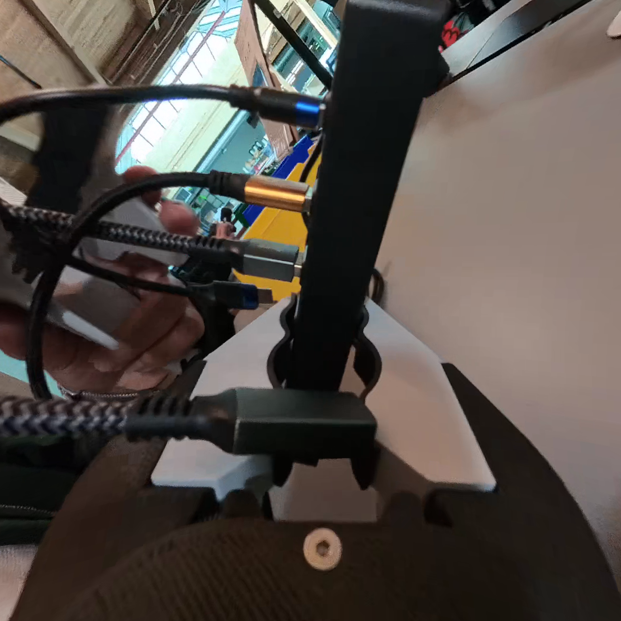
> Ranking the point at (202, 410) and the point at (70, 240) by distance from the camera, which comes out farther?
the point at (70, 240)
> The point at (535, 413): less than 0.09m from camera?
no
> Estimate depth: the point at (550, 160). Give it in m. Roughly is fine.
0.25m
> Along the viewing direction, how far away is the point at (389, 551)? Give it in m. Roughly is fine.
0.05m
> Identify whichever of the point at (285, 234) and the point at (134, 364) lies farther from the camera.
the point at (285, 234)
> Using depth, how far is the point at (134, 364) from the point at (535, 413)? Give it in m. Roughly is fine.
0.22m
